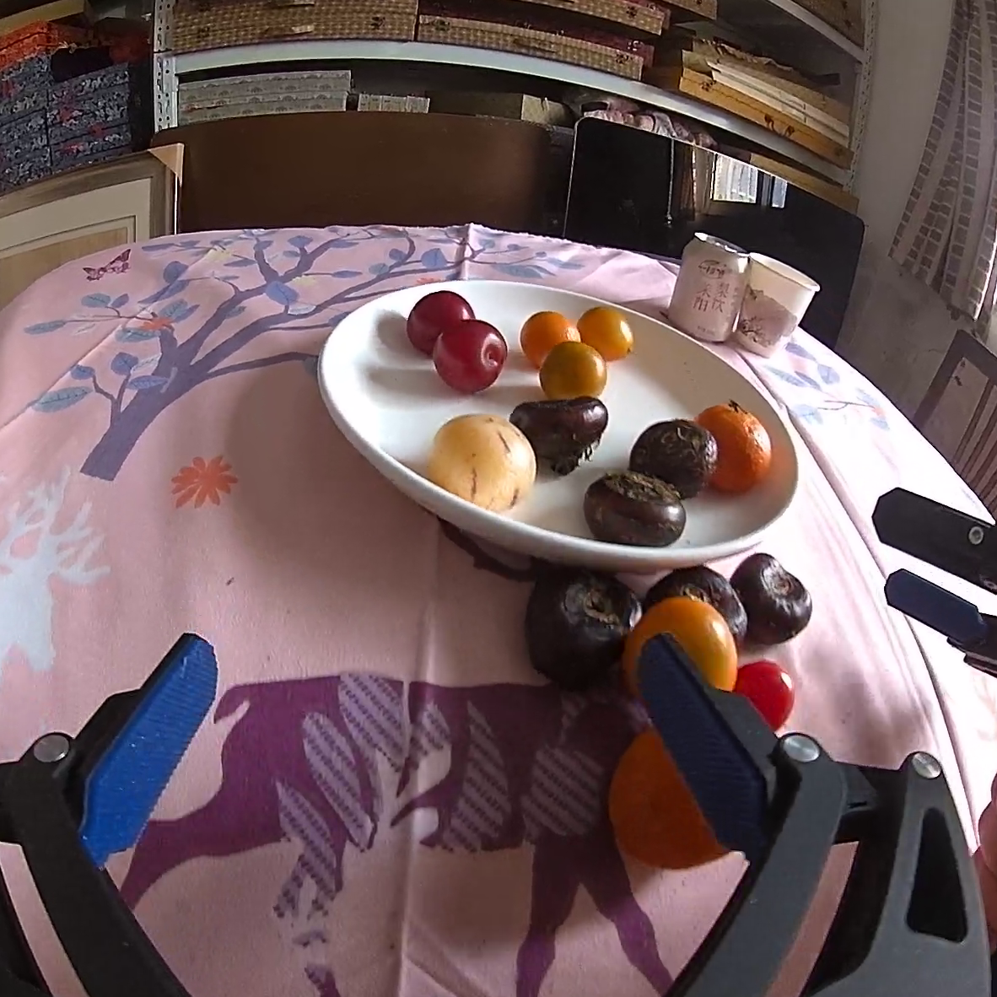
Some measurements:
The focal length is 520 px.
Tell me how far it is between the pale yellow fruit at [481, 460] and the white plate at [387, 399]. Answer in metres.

0.093 metres or so.

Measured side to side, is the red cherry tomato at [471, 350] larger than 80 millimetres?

No

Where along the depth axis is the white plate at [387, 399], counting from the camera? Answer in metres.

It's roughly 0.261 metres from the lens.

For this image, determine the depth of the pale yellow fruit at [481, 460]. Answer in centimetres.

Estimated at 18.6 centimetres.

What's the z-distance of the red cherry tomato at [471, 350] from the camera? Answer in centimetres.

Around 26.0 centimetres.

